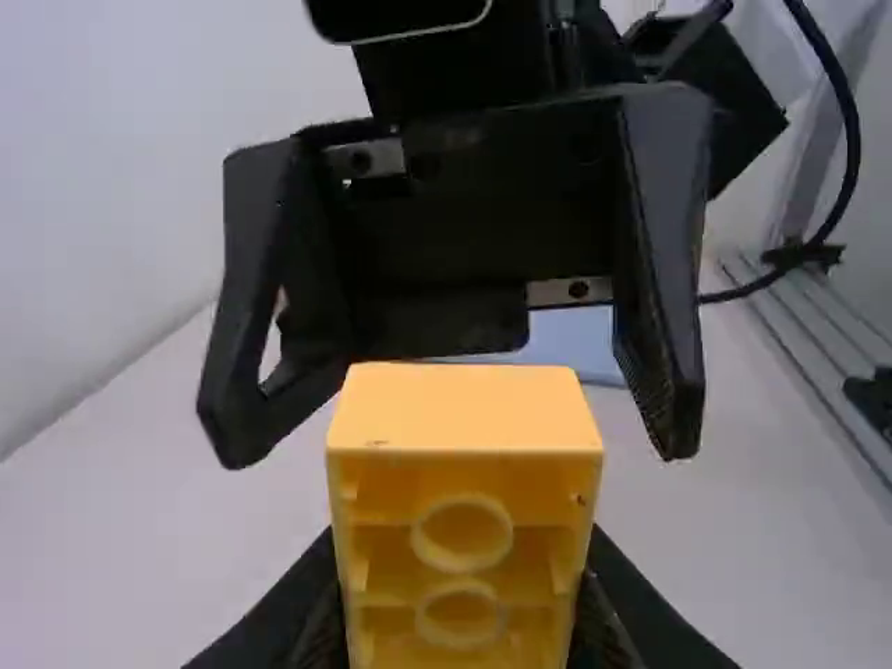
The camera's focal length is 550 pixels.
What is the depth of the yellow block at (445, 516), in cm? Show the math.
Real size ≈ 3.3 cm
Opposite edges: (331, 516), (594, 516)
Size in pixels = 594 - 331 = 263 px
Depth = focal length × real size / size in pixels = 550 × 3.3 / 263 = 6.9 cm
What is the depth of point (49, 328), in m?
0.464
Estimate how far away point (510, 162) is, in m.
0.138
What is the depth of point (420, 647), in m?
0.076
